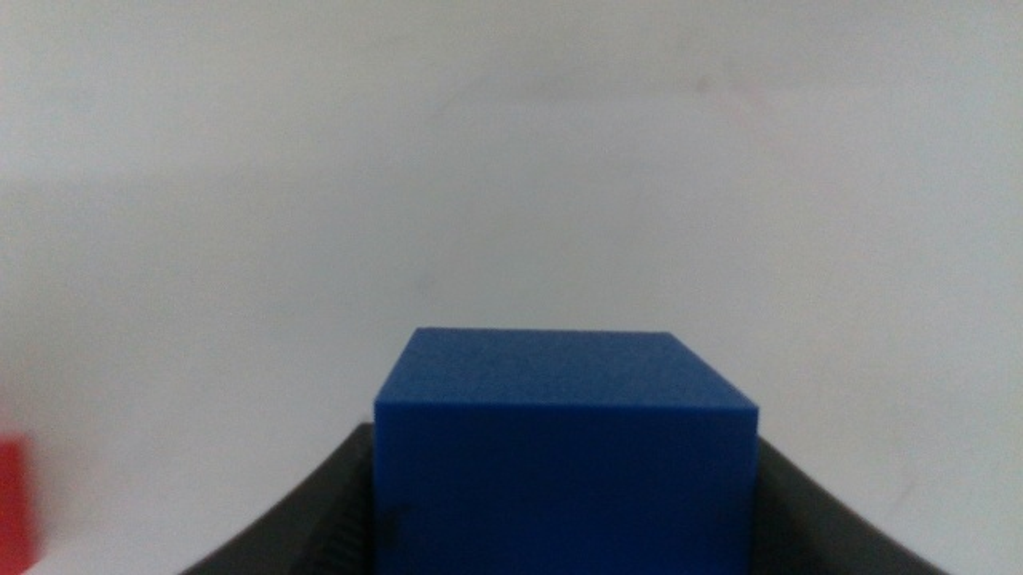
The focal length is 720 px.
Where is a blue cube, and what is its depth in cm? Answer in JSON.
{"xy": [566, 440], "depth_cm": 10.0}
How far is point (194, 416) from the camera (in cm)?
27.8
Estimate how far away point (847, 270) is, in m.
0.287
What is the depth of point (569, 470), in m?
0.100
